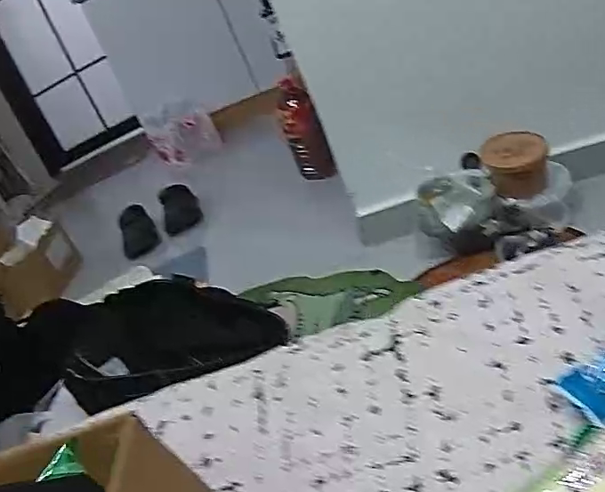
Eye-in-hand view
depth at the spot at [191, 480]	340 millimeters.
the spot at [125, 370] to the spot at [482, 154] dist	781 millimeters.
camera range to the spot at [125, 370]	1045 millimeters.
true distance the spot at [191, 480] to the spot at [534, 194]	1056 millimeters.
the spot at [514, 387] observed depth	351 millimeters.
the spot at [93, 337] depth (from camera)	1127 millimeters.
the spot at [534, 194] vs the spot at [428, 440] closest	The spot at [428, 440].
